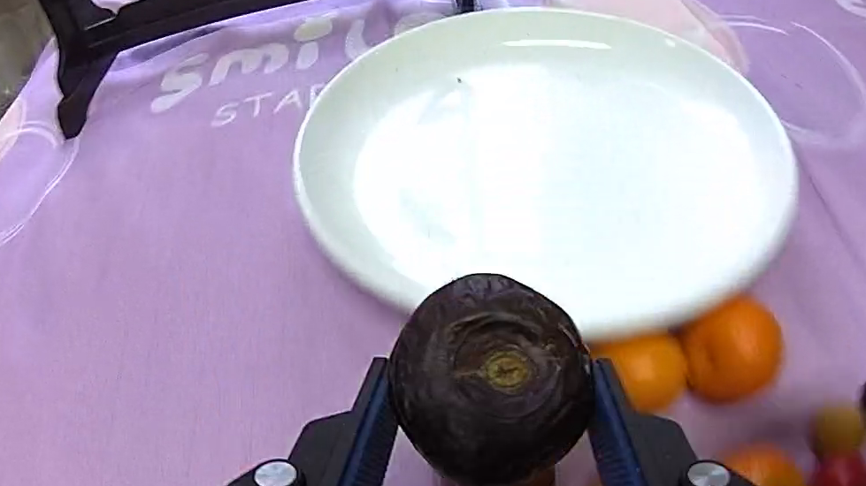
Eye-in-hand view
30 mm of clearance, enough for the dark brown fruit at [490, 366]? no
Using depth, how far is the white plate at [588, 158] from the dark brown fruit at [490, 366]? 209 mm
